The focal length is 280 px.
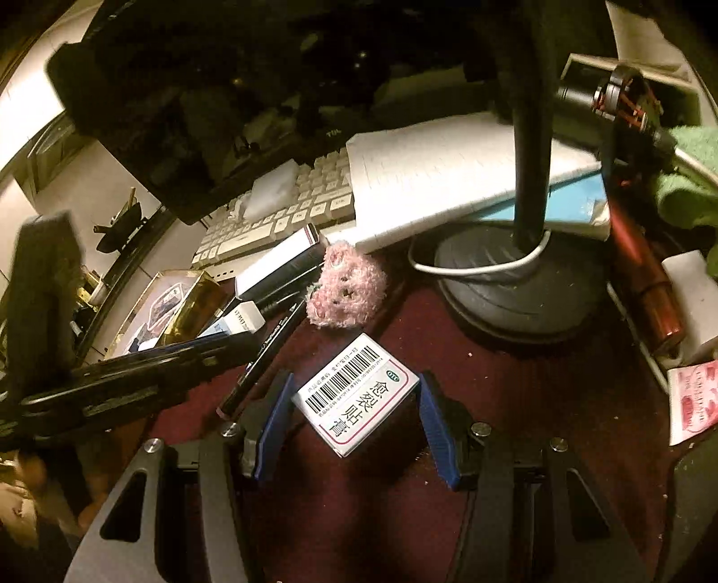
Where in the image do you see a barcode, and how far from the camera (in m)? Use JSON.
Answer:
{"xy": [343, 380], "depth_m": 0.112}

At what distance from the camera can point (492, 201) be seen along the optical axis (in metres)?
0.140

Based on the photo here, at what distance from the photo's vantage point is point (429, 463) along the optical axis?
0.110 metres

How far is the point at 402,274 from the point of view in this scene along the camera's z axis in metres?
0.194

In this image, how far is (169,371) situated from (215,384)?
146 mm

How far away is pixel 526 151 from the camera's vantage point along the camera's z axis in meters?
0.083

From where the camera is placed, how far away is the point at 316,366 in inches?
7.00

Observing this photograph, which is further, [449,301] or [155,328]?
[155,328]

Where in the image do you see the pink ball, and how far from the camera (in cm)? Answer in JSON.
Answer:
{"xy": [348, 287], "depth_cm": 17.0}

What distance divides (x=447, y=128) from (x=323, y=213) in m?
0.146

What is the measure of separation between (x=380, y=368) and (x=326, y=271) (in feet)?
0.288

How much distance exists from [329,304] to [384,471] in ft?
0.338

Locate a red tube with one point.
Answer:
(642, 274)

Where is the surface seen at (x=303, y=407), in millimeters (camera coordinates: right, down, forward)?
(-21, 42, 106)

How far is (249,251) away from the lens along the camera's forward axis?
0.320 m

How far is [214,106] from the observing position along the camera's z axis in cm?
24.6

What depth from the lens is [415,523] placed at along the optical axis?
94 mm

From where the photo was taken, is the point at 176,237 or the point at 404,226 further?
the point at 176,237

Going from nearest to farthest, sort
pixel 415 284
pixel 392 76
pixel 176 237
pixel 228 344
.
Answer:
pixel 228 344, pixel 415 284, pixel 392 76, pixel 176 237

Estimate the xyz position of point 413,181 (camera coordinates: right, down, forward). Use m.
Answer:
(0.042, -0.089, 0.183)
